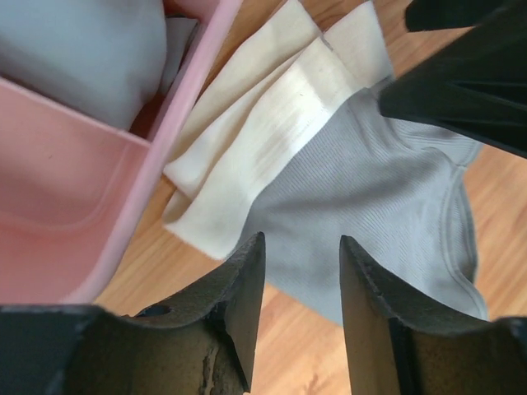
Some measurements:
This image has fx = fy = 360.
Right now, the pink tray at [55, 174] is 0.116 m from the gripper tips.
